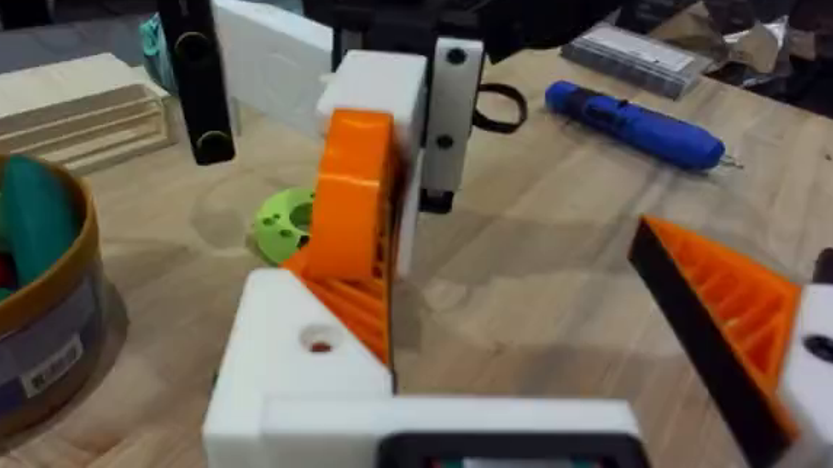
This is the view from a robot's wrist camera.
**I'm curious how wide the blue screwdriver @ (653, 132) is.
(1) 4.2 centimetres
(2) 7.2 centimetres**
1

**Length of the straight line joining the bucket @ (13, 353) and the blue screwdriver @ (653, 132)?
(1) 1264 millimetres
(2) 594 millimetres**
2

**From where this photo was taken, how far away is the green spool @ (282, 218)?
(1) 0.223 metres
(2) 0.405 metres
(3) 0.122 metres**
2

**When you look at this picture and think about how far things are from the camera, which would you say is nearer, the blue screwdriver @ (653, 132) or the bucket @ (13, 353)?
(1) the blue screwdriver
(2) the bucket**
2

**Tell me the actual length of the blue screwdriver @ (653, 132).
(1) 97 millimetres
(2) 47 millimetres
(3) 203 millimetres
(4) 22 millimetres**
3

